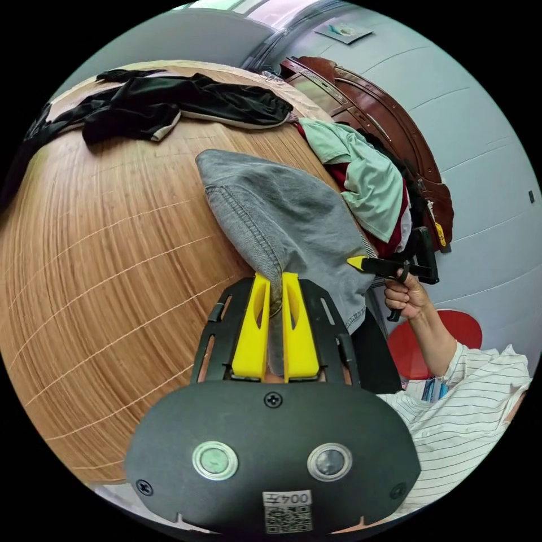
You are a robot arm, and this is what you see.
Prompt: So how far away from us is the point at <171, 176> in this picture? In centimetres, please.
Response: ~23.1 cm

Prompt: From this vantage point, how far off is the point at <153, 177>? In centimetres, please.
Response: ~21.0 cm

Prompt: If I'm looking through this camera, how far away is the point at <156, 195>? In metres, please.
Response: ~0.209 m

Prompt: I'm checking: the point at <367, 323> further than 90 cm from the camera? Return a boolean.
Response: False

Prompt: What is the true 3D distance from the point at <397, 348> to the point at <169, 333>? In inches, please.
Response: ~92.3 in

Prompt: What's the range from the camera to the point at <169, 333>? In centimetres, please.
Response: ~18.2 cm

